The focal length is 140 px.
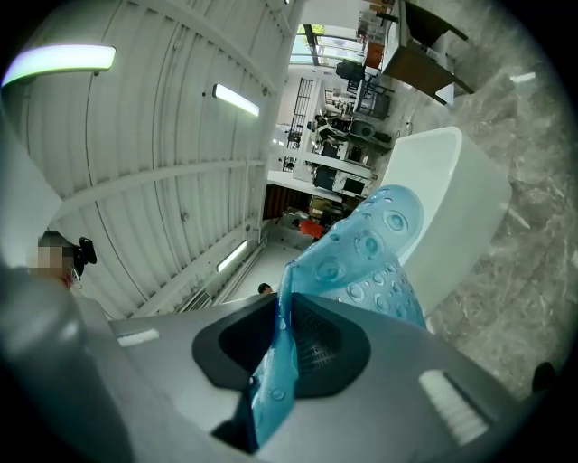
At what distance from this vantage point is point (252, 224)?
437.1 centimetres

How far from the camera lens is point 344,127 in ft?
6.713

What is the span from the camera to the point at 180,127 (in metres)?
1.249

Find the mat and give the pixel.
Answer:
(370,257)

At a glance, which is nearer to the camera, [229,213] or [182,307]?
[182,307]

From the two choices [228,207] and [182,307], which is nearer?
[182,307]

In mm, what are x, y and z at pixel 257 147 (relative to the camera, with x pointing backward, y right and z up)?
(-3255, -708, 2129)

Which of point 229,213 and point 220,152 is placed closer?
point 220,152

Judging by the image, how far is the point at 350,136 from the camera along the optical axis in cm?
208.8

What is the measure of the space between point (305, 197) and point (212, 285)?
4.602 metres

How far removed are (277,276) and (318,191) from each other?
3.145 meters

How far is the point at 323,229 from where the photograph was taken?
10.454 ft

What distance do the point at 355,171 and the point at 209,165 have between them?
306.9 centimetres

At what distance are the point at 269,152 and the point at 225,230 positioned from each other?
2.361 metres

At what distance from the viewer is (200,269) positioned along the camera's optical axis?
228.5cm

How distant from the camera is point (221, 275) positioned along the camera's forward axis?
3.516 m

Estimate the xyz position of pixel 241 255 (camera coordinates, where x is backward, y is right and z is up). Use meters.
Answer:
(-4.381, -1.435, -0.880)

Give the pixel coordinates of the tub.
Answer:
(452, 209)

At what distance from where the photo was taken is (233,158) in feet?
8.355
